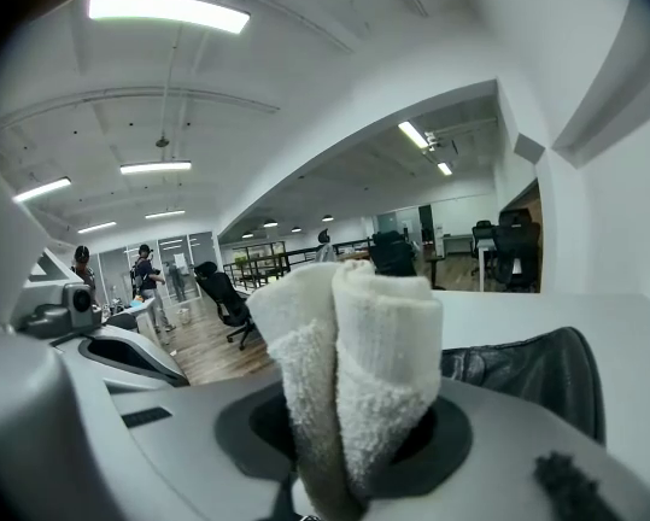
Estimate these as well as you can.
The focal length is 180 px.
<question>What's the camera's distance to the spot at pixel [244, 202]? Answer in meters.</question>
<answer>4.05</answer>
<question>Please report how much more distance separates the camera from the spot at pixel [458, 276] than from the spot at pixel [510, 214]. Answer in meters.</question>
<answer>1.90</answer>
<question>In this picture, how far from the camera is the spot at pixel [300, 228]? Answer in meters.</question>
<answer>5.77</answer>
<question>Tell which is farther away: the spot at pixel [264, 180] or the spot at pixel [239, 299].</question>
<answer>spot at pixel [264, 180]</answer>
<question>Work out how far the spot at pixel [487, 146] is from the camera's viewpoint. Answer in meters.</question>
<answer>3.09</answer>
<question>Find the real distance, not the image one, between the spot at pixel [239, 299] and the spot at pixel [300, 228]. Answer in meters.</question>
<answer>4.03</answer>
